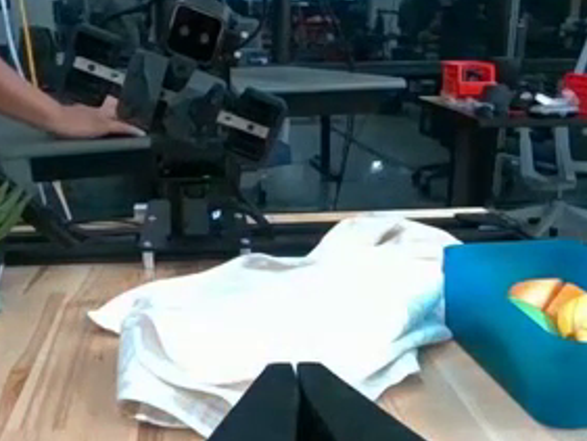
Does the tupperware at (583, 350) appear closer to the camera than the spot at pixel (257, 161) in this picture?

Yep

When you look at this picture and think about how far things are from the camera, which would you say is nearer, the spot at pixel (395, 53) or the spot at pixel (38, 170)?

That's the spot at pixel (38, 170).

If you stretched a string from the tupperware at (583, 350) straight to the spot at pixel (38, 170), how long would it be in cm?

Around 93.3 centimeters, point to point.

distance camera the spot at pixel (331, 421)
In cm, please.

Roughly 8.1 centimeters.

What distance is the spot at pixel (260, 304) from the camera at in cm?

Looks like 57.0 centimeters.

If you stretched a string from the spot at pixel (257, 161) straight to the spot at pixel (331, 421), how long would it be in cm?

51.9 centimeters or so.

